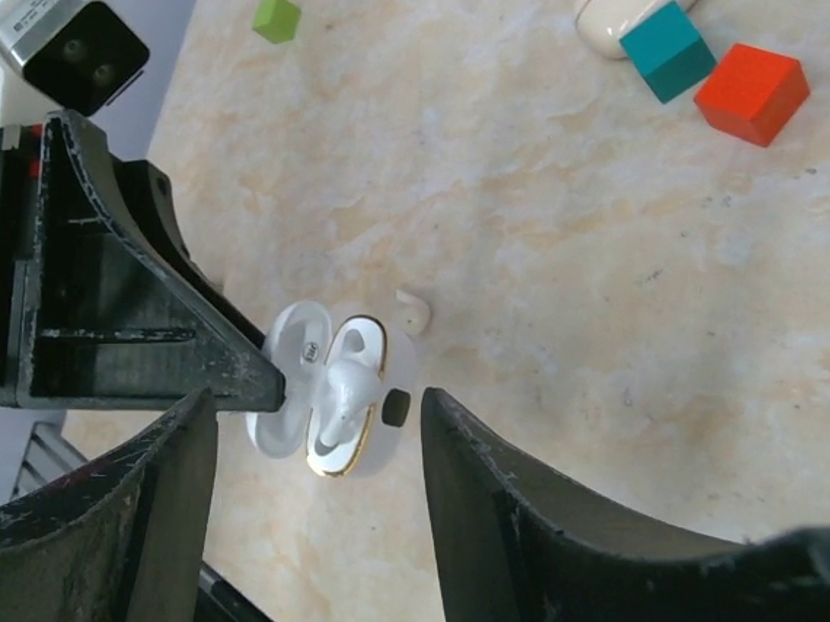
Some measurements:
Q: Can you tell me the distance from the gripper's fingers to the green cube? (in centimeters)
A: Distance from the claw tips to the green cube is estimated at 42.7 cm.
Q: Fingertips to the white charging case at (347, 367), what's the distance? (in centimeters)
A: The straight-line distance between the gripper tips and the white charging case at (347, 367) is 5.4 cm.
